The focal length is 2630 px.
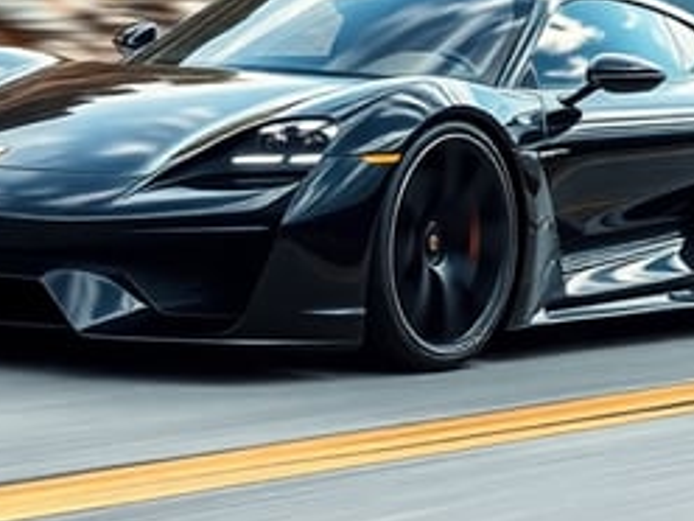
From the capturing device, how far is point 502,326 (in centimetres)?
689

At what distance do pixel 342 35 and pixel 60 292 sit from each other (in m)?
1.60

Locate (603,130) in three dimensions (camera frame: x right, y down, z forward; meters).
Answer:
(0.71, -0.36, 7.25)

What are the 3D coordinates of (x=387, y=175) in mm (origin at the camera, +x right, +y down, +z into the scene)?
(98, -207, 6368)

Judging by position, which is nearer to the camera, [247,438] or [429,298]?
[247,438]

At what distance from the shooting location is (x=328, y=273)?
245 inches

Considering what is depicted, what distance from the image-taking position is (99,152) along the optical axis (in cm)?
626

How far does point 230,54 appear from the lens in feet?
24.1

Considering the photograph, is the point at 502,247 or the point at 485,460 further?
the point at 502,247

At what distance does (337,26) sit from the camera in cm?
732

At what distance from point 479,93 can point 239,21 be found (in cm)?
106

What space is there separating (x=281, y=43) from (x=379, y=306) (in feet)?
3.96

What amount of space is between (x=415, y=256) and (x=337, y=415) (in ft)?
2.59

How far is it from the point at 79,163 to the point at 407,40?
1.32m

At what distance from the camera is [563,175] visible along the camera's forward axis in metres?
7.06

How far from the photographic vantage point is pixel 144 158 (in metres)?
6.22

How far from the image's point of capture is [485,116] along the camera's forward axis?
6718 mm

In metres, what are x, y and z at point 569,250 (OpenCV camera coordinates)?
(0.60, -0.03, 7.11)

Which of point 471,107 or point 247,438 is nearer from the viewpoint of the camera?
point 247,438

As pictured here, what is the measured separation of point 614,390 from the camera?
6.54 m

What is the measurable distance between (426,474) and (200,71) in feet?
6.92
